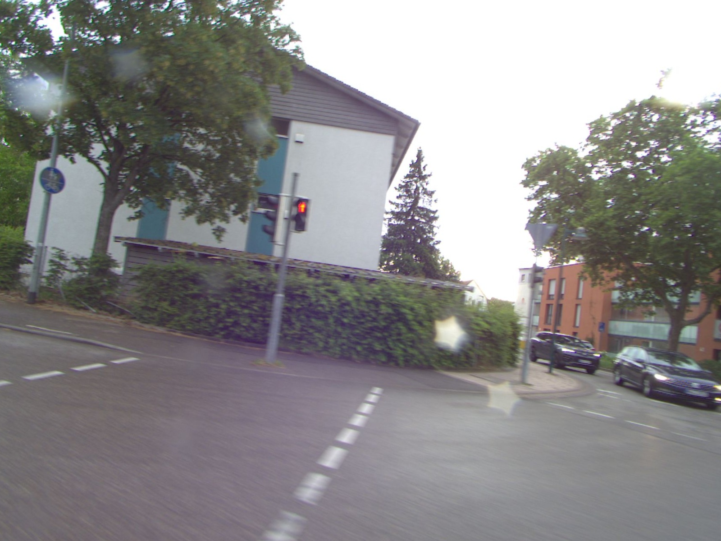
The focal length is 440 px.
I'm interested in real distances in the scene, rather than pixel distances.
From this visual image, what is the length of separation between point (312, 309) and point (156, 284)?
3.63 meters

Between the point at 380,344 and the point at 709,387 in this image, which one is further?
the point at 709,387

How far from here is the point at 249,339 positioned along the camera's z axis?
9749 mm

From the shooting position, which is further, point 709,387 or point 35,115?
point 709,387

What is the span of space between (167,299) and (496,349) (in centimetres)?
960

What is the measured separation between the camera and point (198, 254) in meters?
11.7

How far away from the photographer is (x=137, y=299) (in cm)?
997

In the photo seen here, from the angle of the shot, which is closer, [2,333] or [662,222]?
[2,333]

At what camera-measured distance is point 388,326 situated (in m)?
10.8

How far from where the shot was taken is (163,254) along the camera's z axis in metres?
12.1

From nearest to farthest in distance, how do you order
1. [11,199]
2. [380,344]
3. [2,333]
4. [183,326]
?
[2,333], [183,326], [380,344], [11,199]

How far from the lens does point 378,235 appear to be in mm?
16907

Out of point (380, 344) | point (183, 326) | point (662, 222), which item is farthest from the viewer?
point (662, 222)

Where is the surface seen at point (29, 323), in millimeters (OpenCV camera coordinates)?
(-5865, 907, 7732)

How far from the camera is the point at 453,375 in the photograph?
35.6 ft

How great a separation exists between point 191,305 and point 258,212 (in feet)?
24.3

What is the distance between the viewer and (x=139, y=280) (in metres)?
9.96

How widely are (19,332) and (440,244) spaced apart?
35790 mm

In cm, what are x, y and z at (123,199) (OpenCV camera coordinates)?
(-614, -175, 1143)

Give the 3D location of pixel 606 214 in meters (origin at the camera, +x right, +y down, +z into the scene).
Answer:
(11.84, -2.57, 21.71)

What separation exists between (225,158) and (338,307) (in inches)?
171

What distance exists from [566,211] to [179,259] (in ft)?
63.2

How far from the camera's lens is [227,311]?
31.8ft
